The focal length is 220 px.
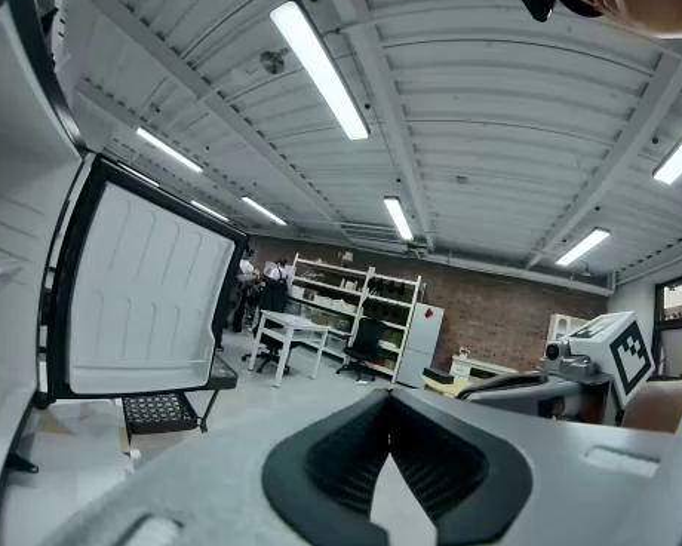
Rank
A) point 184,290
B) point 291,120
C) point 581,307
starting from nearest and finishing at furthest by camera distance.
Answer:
point 184,290 → point 291,120 → point 581,307

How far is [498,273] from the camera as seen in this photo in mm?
3692

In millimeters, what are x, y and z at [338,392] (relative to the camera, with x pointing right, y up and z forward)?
(-71, -1542, 2718)

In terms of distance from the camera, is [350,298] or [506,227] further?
[350,298]

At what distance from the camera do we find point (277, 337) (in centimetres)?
257.4

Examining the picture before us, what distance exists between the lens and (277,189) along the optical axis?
4.38m

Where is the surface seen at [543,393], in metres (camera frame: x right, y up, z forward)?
(0.153, -0.096, 0.116)

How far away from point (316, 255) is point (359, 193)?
206.7 centimetres

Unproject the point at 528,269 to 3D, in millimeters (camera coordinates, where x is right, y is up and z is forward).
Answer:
(3584, 96, 3390)

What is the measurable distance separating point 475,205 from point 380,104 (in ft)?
6.59

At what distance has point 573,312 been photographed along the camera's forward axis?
113.97 inches

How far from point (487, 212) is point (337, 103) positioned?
99.95 inches

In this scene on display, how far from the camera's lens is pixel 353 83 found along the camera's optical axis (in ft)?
5.47

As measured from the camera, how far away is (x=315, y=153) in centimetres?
293.0

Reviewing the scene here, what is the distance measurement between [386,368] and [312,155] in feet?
11.88

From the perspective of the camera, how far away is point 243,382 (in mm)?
2331

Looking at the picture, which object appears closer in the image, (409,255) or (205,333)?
(205,333)

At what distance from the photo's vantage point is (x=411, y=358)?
11.861 ft

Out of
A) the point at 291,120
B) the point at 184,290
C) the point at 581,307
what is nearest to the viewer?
the point at 184,290

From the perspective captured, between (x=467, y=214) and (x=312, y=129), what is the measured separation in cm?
249.1

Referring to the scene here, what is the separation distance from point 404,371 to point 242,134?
4360mm

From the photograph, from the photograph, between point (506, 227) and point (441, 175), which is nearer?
point (441, 175)

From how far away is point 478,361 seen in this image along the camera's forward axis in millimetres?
3382
